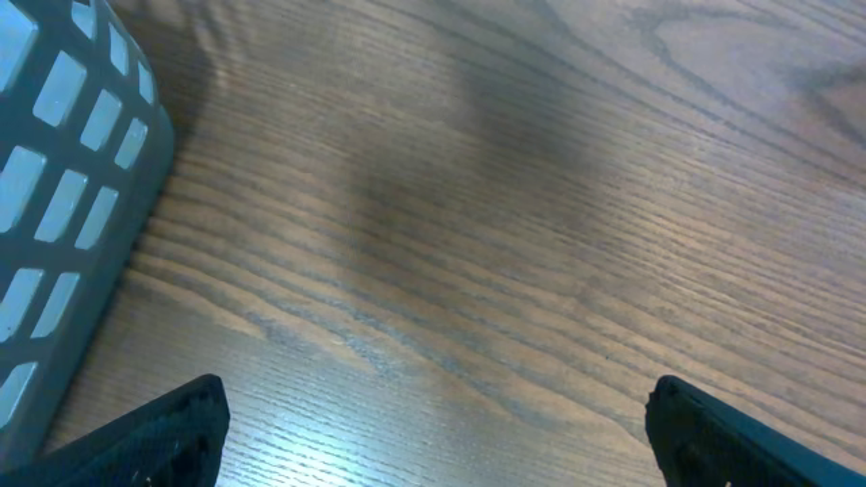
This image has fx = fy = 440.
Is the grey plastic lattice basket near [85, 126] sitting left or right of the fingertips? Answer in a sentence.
Aligning the TCP with the grey plastic lattice basket near [85, 126] requires a shift to the left.
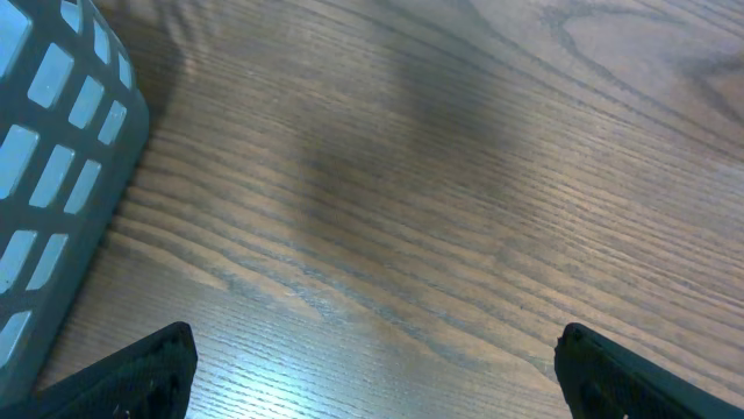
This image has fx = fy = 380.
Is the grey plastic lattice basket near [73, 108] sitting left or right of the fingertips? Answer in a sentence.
Aligning the TCP with the grey plastic lattice basket near [73, 108] requires a shift to the left.
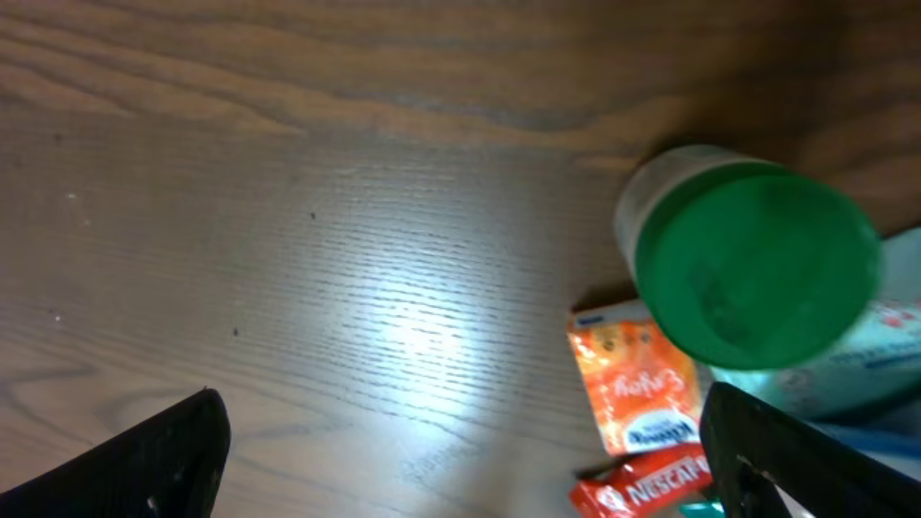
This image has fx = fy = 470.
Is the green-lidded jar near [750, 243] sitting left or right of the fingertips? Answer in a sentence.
Aligning the TCP with the green-lidded jar near [750, 243] requires a shift to the right.
